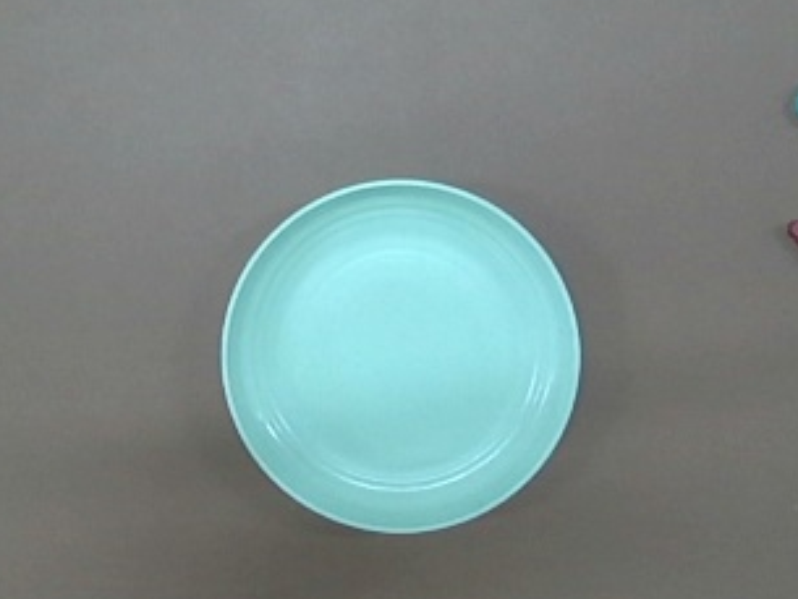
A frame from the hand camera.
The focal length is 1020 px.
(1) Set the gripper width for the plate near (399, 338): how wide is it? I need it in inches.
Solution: Around 7.7 inches
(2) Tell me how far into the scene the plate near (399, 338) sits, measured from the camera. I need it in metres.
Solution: Around 0.578 metres
